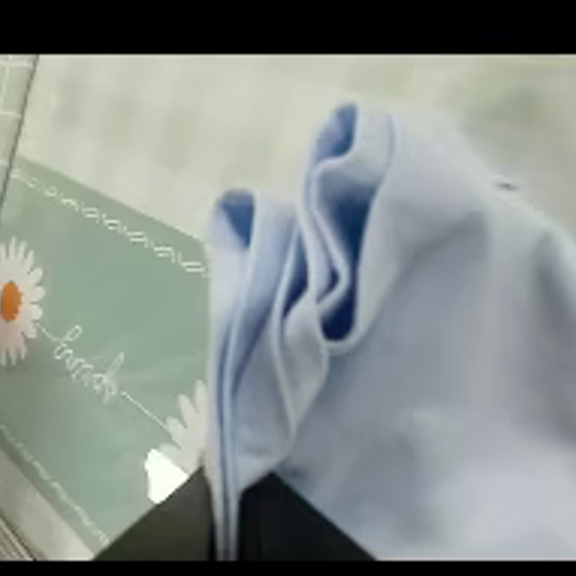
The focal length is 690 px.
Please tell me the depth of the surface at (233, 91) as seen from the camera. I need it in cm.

That's 46.9 centimetres.

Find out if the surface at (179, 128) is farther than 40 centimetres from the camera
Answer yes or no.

Yes.

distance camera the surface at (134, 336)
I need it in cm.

Depth: 51.6 centimetres.

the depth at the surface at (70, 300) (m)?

That's 0.578 metres.

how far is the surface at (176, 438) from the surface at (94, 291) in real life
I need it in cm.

Just about 15.2 centimetres.

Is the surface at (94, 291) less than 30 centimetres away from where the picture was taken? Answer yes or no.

No.

